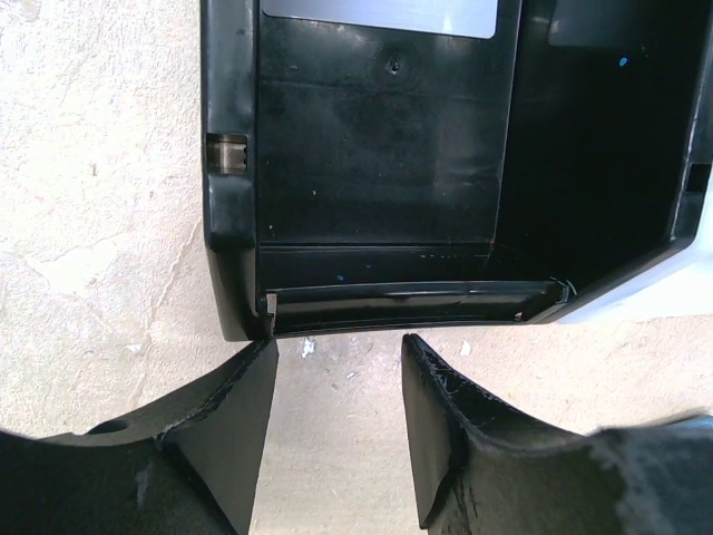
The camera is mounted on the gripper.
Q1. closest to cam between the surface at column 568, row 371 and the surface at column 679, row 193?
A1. The surface at column 679, row 193

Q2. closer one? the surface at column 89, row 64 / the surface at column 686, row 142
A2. The surface at column 686, row 142

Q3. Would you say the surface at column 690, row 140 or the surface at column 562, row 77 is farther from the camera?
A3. The surface at column 562, row 77

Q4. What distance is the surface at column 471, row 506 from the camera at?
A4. 6.1 centimeters

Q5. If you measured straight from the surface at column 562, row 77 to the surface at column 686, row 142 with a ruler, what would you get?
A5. 5.3 centimeters

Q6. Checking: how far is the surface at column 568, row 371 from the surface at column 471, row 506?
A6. 17.7 centimeters

